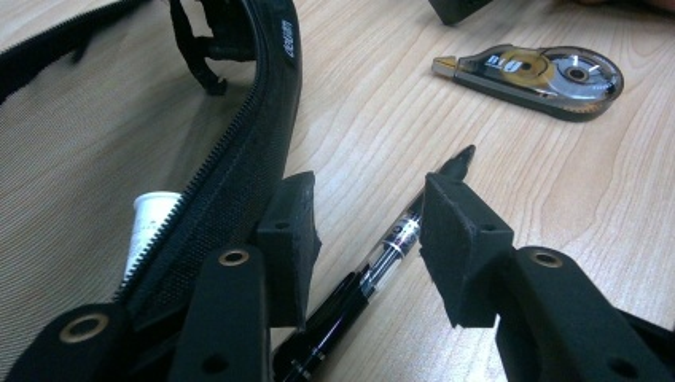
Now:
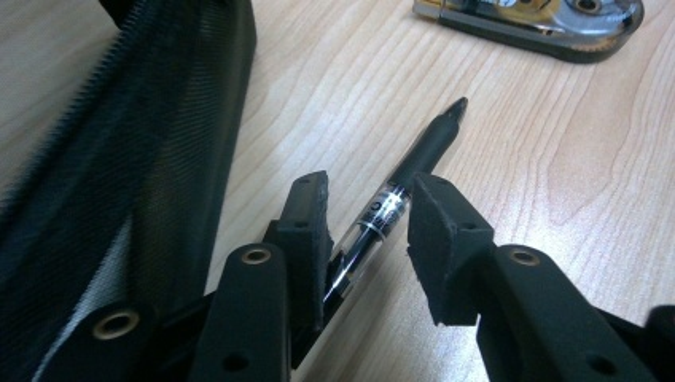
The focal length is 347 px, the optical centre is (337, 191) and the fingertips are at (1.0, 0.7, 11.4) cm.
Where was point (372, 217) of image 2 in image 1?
[394, 238]
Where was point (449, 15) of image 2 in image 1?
[462, 75]
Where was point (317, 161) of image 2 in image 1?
[348, 190]
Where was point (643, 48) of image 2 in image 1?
[625, 112]
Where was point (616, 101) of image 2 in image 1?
[601, 154]
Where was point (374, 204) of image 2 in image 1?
[396, 228]
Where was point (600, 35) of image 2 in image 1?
[587, 100]
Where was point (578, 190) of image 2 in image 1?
[566, 227]
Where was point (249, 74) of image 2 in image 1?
[296, 114]
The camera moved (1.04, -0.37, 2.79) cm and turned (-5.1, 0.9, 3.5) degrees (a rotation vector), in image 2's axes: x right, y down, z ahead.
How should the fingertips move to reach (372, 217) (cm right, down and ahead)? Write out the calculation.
Same point in image 1: (394, 238)
Lens distortion: small
Without the rotation = (394, 238) rotated by (5.1, -0.9, -3.5) degrees = (390, 203)
Disparity in x = 390 - 372 = 18 px
Pixels from centre = 390 - 337 = 53 px
Depth = (focal length * move right - pixels from centre * move ahead) / disparity = (347 * 1.04 - 53 * 2.79) / 18 = (360.88 - 147.87) / 18 = 213.01 / 18 = 11.8 cm
Right of the camera = (x - centre x) * depth / focal length = (372 - 337) * 11.8 / 347 = 1.2 cm
Down from the camera = (y - centre y) * depth / focal length = (217 - 191) * 11.8 / 347 = 0.9 cm
From the fingertips = (right, down, depth) - fingertips = (1.2, 0.9, 11.8) - (1.0, 0.7, 11.4) = (0.2, 0.2, 0.4) cm
Between the fingers? yes
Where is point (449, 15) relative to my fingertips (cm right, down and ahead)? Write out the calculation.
Same point in image 1: (462, 75)
Lens distortion: small
Without the rotation = (462, 75) rotated by (5.1, -0.9, -3.5) degrees = (452, 33)
Disparity in y = 33 - 15 = 18 px
Pixels from centre = 33 - 191 = -158 px
Depth = (focal length * move down - pixels from centre * move ahead) / disparity = (347 * (-0.37) - (-158) * 2.79) / 18 = (-128.39 - (-440.82)) / 18 = 312.43 / 18 = 17.4 cm
Right of the camera = (x - centre x) * depth / focal length = (449 - 337) * 17.4 / 347 = 5.6 cm
Down from the camera = (y - centre y) * depth / focal length = (15 - 191) * 17.4 / 347 = -8.8 cm
From the fingertips = (right, down, depth) - fingertips = (5.6, -8.8, 17.4) - (1.0, 0.7, 11.4) = (4.6, -9.5, 6.0) cm
Between the fingers? no
